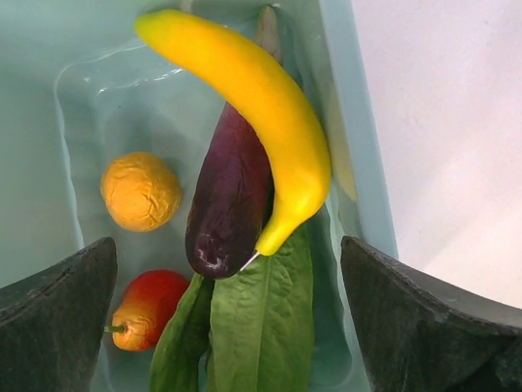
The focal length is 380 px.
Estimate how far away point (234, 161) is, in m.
0.215
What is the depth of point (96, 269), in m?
0.127
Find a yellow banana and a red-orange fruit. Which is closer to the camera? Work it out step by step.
Yellow banana: pixel (251, 94), depth ≈ 20.1 cm
Red-orange fruit: pixel (150, 308), depth ≈ 26.2 cm
Compare the depths: 20.1 < 26.2
Answer: yellow banana
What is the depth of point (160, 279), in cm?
28.2
